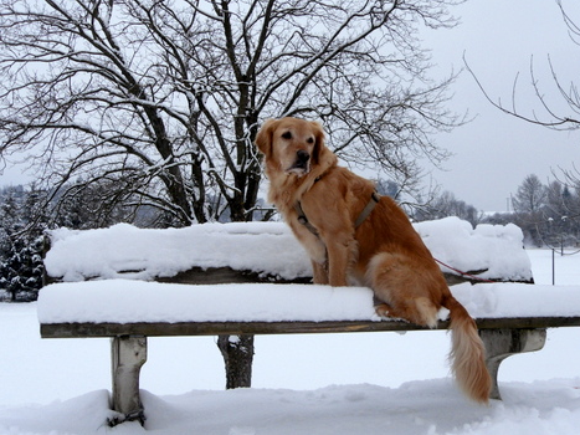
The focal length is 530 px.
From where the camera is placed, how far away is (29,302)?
39937 mm

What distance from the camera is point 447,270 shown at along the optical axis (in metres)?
3.92

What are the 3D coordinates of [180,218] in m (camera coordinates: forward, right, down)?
(8.25, -1.69, 0.01)

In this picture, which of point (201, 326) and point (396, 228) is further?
point (396, 228)

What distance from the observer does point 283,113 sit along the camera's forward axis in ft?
26.2

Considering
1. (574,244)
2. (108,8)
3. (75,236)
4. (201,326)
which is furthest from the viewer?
(108,8)

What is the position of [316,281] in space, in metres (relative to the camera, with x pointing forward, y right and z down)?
(3.58, 0.18, 0.43)

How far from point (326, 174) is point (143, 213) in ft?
23.7

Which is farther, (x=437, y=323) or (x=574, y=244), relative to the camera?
(x=574, y=244)

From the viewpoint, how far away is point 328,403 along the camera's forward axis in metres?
3.50

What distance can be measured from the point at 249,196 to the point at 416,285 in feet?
19.0

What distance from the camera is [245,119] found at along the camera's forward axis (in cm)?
830

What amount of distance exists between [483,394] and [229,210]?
6447mm

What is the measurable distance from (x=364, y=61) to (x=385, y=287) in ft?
20.9

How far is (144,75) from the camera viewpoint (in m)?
7.48

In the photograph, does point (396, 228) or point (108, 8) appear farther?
point (108, 8)

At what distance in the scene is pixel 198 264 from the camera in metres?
3.61

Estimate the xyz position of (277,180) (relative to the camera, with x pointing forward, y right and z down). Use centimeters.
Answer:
(353, -8, -24)

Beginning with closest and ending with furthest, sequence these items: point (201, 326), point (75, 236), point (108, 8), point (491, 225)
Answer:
point (201, 326)
point (75, 236)
point (491, 225)
point (108, 8)

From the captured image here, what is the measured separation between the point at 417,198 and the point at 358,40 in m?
2.79

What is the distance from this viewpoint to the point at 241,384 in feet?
23.4

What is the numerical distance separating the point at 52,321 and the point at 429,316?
193 centimetres

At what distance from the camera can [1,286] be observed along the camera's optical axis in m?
40.4
